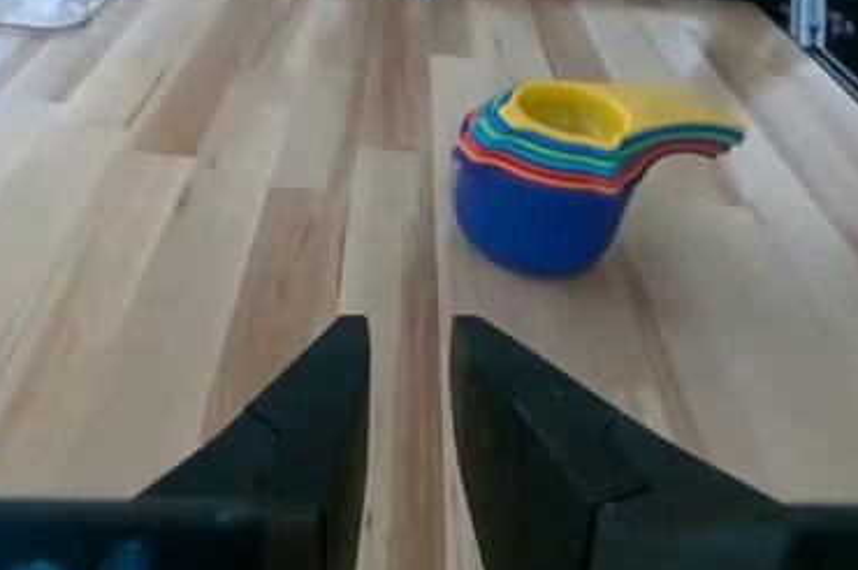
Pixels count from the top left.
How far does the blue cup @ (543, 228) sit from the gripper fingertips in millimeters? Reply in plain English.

The straight-line distance between the gripper tips and the blue cup @ (543, 228) is 236 mm.

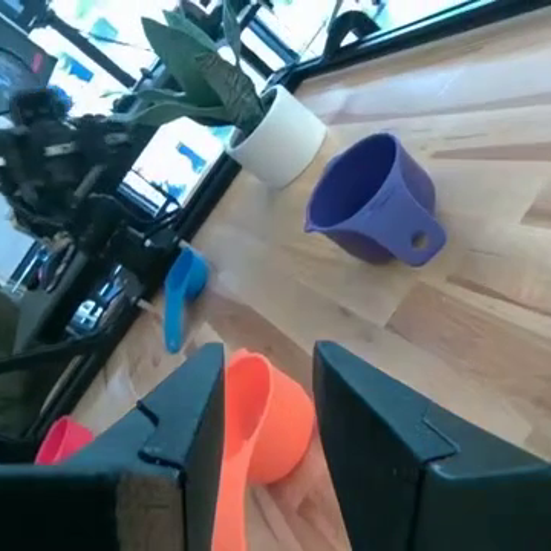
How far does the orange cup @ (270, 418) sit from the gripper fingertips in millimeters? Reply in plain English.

The straight-line distance between the gripper tips and the orange cup @ (270, 418) is 197 mm.

